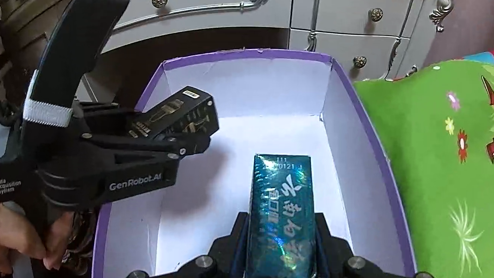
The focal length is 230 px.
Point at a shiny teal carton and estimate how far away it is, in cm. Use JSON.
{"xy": [279, 220], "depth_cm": 9.9}
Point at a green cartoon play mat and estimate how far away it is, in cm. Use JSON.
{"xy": [465, 187], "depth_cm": 17.4}
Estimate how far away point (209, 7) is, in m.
0.314
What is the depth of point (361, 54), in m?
0.406
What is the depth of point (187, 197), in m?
0.280
